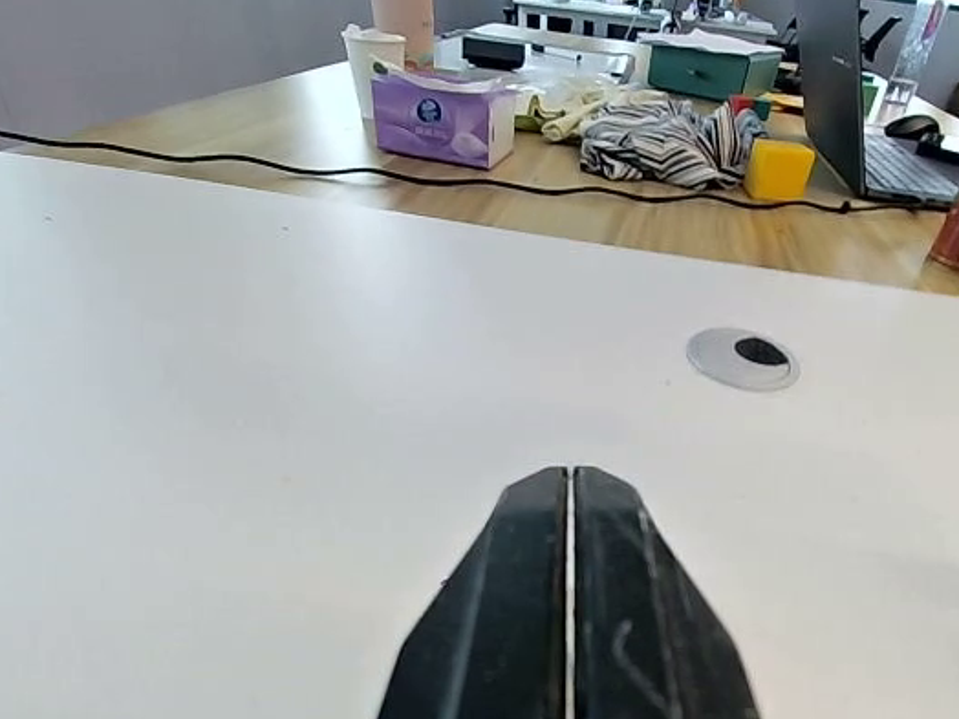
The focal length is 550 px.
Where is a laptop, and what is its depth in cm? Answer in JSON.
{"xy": [879, 167], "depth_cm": 69.0}
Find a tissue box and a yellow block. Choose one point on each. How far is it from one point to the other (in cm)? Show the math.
Tissue box: at (427, 116), depth ≈ 57.1 cm
Yellow block: at (782, 165), depth ≈ 56.7 cm
Difference across the image ≈ 36.7 cm
Depth difference = 57.1 − 56.7 = 0.4 cm
Total distance = √(difference across the image² + depth difference²) = √(36.7² + 0.4²) = 36.7 cm
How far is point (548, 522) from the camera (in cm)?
7.7
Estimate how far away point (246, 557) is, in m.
0.183
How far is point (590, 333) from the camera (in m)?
0.314
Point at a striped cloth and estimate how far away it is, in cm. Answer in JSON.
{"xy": [656, 139], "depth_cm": 60.7}
